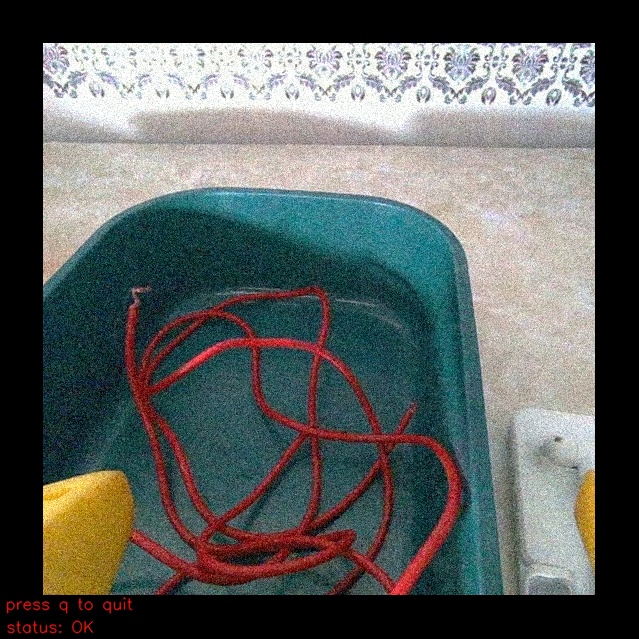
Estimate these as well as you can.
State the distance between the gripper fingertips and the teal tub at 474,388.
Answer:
about 0.062 m
